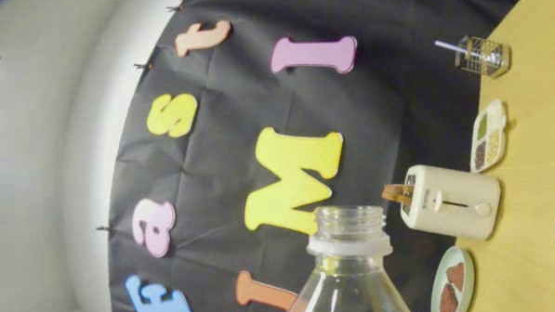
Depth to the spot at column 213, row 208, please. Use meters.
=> Around 0.984 metres
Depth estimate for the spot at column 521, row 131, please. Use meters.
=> Around 0.440 metres
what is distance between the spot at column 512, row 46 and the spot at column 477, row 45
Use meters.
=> Around 0.101 metres
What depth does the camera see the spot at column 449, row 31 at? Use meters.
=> Around 0.775 metres
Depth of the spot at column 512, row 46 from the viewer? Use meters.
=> Around 0.527 metres
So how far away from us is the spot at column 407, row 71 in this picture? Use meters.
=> Around 0.802 metres
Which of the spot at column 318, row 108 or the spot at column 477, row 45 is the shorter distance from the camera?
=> The spot at column 477, row 45
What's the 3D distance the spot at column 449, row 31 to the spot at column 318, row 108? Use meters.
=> Around 0.523 metres
